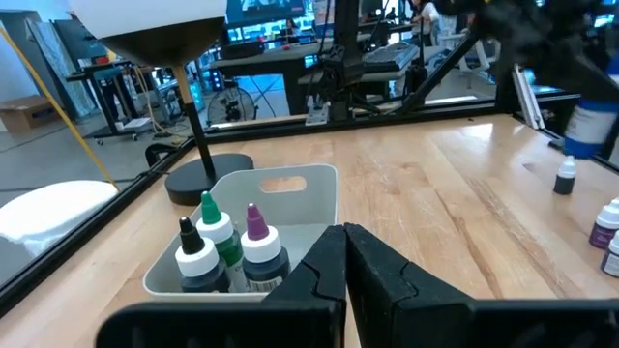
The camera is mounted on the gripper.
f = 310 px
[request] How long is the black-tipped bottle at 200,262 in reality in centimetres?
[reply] 4.7 centimetres.
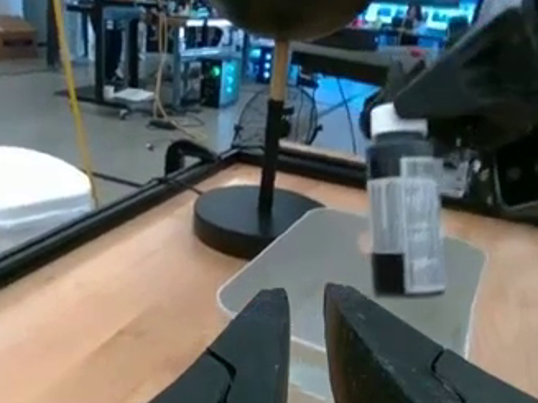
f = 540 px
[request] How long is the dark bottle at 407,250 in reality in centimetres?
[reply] 8.7 centimetres.
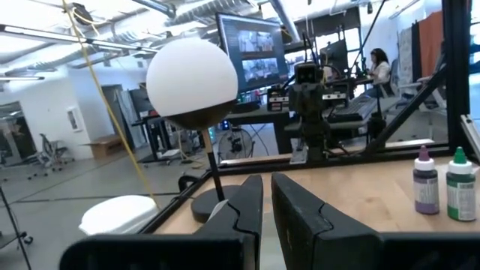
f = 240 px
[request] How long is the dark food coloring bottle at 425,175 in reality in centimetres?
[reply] 12.0 centimetres.
